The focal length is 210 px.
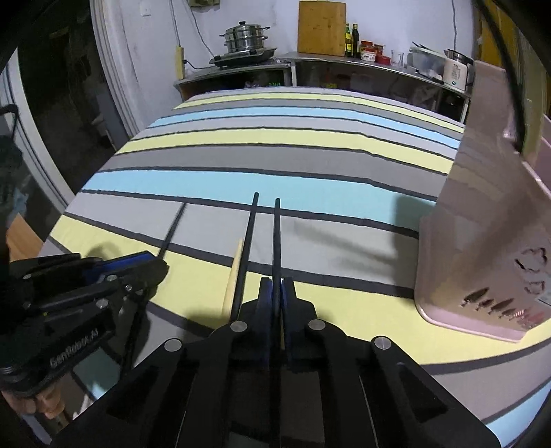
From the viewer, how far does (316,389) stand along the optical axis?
88 millimetres

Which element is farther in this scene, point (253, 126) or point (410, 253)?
point (253, 126)

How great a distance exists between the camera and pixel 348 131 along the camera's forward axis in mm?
247

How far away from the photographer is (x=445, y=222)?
10.1 cm

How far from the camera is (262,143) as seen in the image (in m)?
0.24

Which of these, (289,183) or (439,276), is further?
(289,183)

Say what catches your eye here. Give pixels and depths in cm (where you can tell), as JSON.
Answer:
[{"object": "steel counter", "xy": [344, 62], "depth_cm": 73.7}, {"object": "pink utensil holder", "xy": [482, 241]}, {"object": "steamer pot", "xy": [246, 38]}, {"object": "pale wooden chopstick", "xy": [232, 275], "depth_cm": 13.7}]

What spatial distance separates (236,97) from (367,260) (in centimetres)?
44.1

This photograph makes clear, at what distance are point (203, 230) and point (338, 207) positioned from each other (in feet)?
0.36

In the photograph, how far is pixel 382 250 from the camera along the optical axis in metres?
0.14

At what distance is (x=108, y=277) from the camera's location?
9.7cm

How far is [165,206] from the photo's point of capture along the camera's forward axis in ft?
0.62

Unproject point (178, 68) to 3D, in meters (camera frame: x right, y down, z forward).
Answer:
(-0.584, -1.001, 0.914)

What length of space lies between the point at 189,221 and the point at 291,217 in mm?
87

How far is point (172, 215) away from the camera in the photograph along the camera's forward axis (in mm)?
181

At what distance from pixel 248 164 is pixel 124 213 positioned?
0.493 feet

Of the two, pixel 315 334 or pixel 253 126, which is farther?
pixel 253 126

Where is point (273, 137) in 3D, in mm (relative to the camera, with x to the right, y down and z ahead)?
(0, -118, 249)
